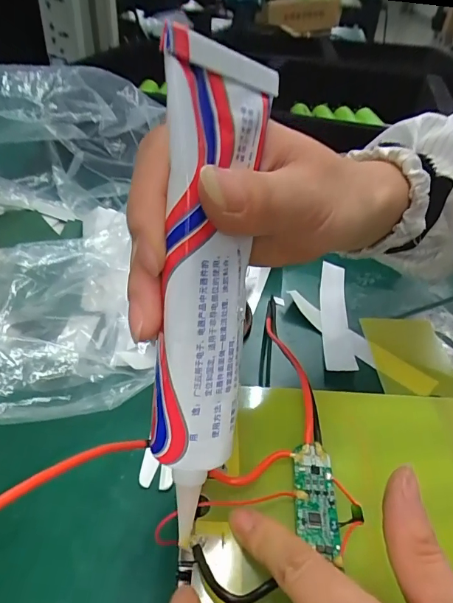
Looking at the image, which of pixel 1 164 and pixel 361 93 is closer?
pixel 1 164

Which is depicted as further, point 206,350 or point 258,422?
point 258,422

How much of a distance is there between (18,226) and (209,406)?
37.7 cm

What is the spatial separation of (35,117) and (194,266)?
0.239 m

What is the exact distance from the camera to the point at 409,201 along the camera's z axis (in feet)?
0.714

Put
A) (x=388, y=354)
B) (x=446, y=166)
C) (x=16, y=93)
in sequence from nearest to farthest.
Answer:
1. (x=446, y=166)
2. (x=16, y=93)
3. (x=388, y=354)

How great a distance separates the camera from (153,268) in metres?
0.132

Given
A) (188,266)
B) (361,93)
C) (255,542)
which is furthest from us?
(361,93)

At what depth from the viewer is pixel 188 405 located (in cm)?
14.2

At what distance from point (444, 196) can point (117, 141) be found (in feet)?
0.992

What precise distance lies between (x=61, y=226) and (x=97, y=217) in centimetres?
6.0

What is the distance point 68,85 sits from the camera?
32.1 cm

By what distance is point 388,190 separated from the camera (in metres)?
0.197

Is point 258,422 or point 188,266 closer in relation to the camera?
point 188,266

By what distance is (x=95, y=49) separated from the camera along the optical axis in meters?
0.669

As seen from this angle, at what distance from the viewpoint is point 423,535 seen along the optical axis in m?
0.139

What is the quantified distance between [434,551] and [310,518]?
0.055 m

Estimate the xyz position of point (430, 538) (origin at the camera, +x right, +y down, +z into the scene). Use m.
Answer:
(0.066, 0.077, 0.138)

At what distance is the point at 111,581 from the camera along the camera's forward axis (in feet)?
0.732

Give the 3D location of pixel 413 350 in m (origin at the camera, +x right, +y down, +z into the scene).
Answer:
(0.162, 0.042, 0.369)

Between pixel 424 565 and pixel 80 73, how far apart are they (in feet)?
1.234

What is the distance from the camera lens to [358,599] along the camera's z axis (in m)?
0.130

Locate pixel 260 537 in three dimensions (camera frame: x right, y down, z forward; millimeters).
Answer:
(13, 91, 166)
